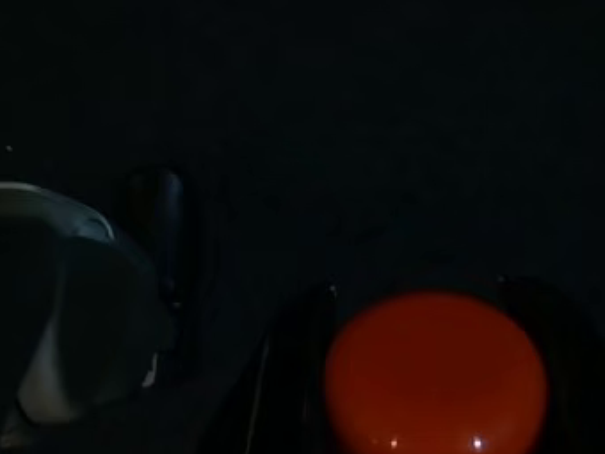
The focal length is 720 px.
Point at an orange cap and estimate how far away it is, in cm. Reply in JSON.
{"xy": [435, 376], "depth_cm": 7.2}
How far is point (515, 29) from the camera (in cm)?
58.6
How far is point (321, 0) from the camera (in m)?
0.577
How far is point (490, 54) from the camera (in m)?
0.585
